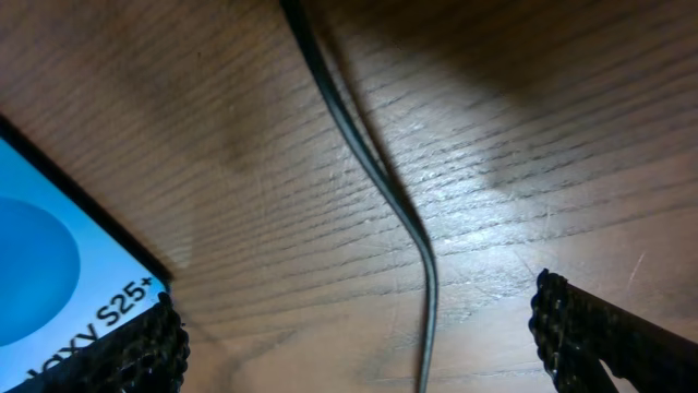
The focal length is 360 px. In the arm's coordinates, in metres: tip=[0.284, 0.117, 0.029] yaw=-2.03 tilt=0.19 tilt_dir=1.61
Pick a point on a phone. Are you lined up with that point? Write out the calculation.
Phone: at (83, 278)
Where the gripper would land: (365, 232)
Offset right in the picture ≈ -0.120 m
Offset up in the picture ≈ -0.029 m
Picture right, in the arm's axes = (cos(yaw), sin(yaw)) = (cos(-2.03), sin(-2.03)) = (-0.443, -0.896)
Picture up, in the arm's axes = (-sin(yaw), cos(yaw)) = (0.896, -0.443)
Move = offset right * picture right + offset up * picture up = -0.120 * (-0.443, -0.896) + (-0.029) * (0.896, -0.443) = (0.027, 0.120) m
Target = tip + move = (0.284, 0.117) + (0.027, 0.120) = (0.311, 0.237) m
Distance to move = sqrt(0.027^2 + 0.120^2) = 0.123 m
Lined up (within 0.02 m)? 0.123 >= 0.02, so no
